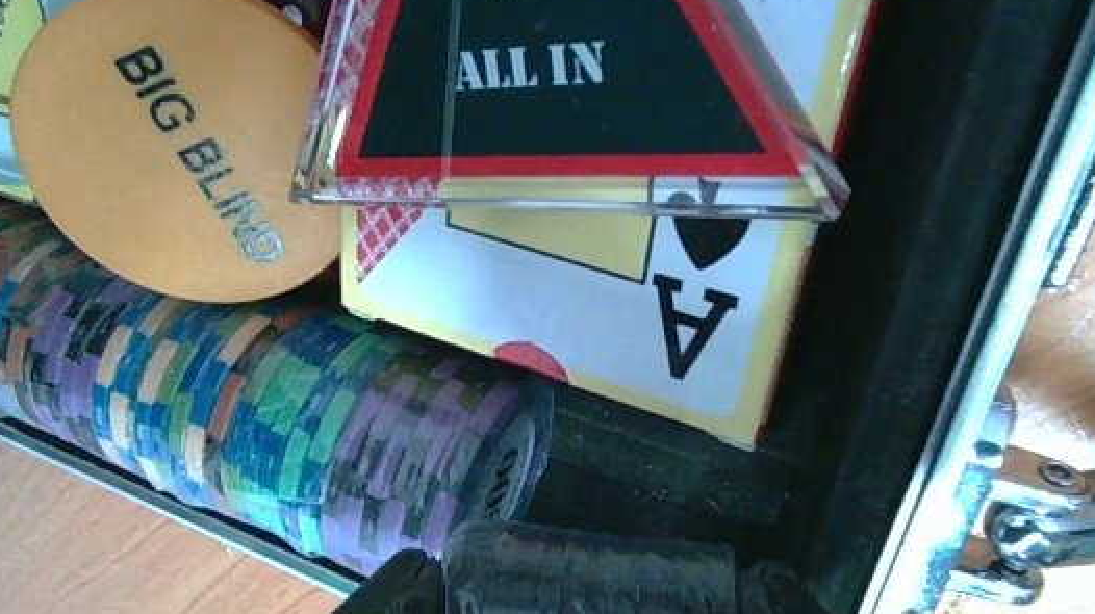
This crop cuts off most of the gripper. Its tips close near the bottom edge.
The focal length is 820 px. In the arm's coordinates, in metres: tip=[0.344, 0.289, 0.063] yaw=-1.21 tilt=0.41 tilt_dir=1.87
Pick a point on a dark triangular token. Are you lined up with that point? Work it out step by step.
Dark triangular token: at (558, 38)
Where the gripper would land: (596, 592)
Error right in the image: about -0.012 m
Error up in the image: about 0.060 m
Image right, in the arm's axes = (cos(yaw), sin(yaw)) = (cos(-1.21), sin(-1.21)) = (0.353, -0.936)
Image up, in the arm's axes = (-sin(yaw), cos(yaw)) = (0.936, 0.353)
Move = error right * image right + error up * image up = -0.012 * (0.353, -0.936) + 0.060 * (0.936, 0.353) = (0.052, 0.032) m
New position = tip + move = (0.344, 0.289) + (0.052, 0.032) = (0.396, 0.321) m
Distance to move = sqrt(0.052^2 + 0.032^2) = 0.061 m
Lined up (within 0.02 m)? 0.061 >= 0.02, so no
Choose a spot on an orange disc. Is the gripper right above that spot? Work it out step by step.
Orange disc: at (161, 98)
Where the gripper would land: (596, 592)
Error right in the image: about -0.071 m
Error up in the image: about 0.050 m
Image right, in the arm's axes = (cos(yaw), sin(yaw)) = (cos(-1.21), sin(-1.21)) = (0.353, -0.936)
Image up, in the arm's axes = (-sin(yaw), cos(yaw)) = (0.936, 0.353)
Move = error right * image right + error up * image up = -0.071 * (0.353, -0.936) + 0.050 * (0.936, 0.353) = (0.022, 0.084) m
New position = tip + move = (0.344, 0.289) + (0.022, 0.084) = (0.366, 0.373) m
Distance to move = sqrt(0.022^2 + 0.084^2) = 0.087 m
Lined up (within 0.02 m)? 0.087 >= 0.02, so no
